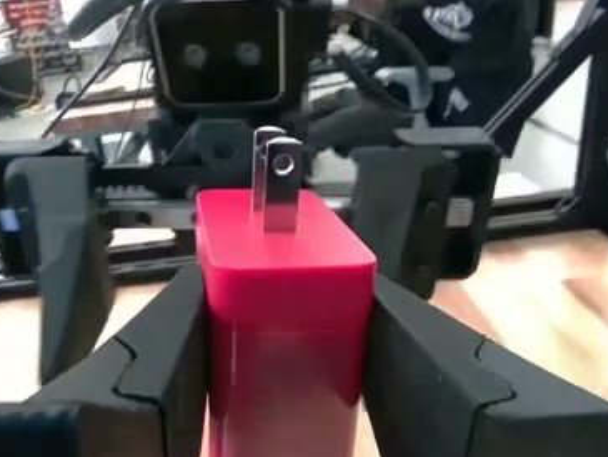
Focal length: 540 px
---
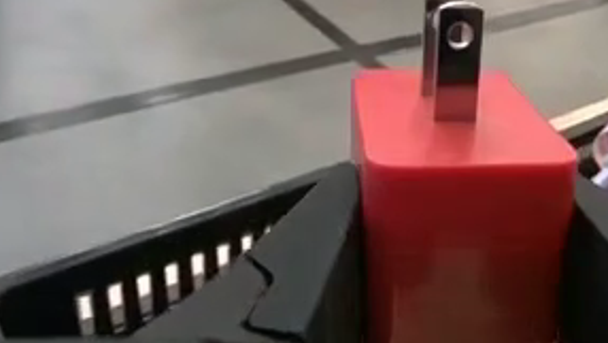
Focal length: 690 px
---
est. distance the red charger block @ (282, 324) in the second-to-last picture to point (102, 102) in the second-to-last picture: 66.0in.
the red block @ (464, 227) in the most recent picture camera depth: 3.6in.
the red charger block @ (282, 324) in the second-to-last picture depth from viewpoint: 3.6in.
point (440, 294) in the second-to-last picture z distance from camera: 22.8in.
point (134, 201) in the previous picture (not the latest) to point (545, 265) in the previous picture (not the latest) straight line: 21.0in.
